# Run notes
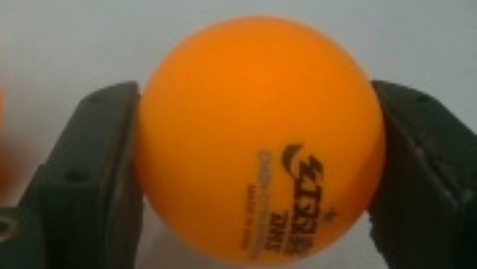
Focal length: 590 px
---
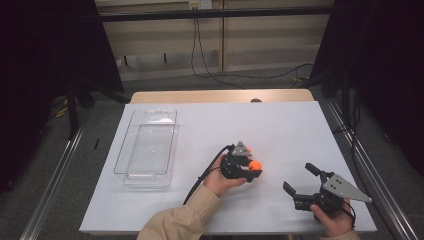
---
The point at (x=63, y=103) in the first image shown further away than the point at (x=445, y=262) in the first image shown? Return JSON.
{"estimate": true}
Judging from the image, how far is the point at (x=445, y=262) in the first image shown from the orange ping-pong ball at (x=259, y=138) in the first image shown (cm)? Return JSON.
{"estimate_cm": 2.5}
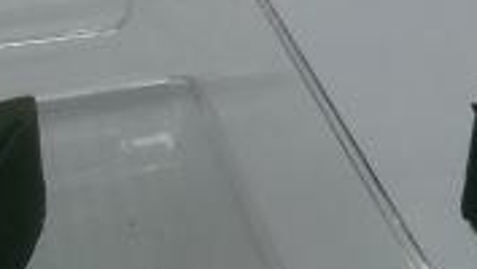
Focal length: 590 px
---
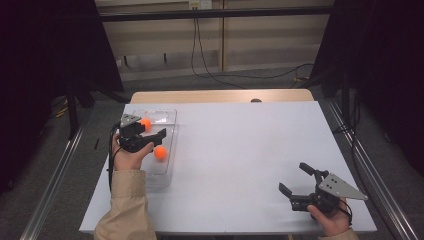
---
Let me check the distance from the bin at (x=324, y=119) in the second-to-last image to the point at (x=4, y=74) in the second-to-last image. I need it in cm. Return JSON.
{"estimate_cm": 15.7}
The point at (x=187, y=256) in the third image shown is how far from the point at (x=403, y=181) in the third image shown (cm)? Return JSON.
{"estimate_cm": 10.1}
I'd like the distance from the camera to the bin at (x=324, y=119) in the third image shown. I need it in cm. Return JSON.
{"estimate_cm": 17.1}
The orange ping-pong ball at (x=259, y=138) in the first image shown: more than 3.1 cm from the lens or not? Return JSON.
{"estimate": true}
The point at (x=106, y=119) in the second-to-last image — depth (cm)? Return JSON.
{"estimate_cm": 25.0}
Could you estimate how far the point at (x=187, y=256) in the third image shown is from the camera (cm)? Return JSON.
{"estimate_cm": 21.9}
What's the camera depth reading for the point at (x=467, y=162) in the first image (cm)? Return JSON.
{"estimate_cm": 7.0}
